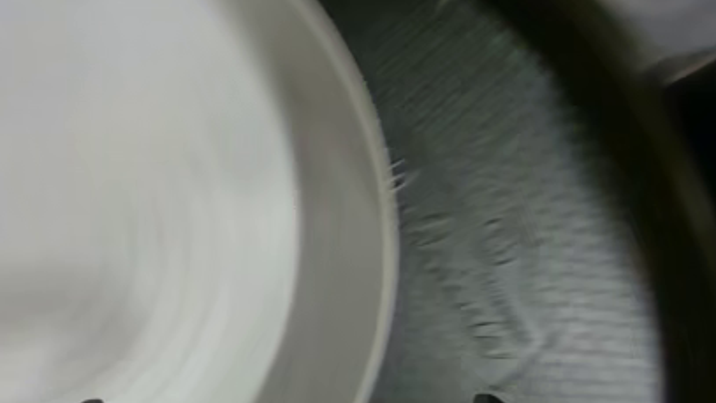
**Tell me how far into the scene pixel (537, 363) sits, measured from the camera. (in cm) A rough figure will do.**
18 cm

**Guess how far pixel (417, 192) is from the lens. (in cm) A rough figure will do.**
17 cm

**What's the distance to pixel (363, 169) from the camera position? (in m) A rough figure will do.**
0.17 m

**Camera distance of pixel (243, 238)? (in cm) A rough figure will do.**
15 cm

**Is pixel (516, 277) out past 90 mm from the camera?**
yes

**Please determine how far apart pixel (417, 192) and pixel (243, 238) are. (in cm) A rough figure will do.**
5 cm

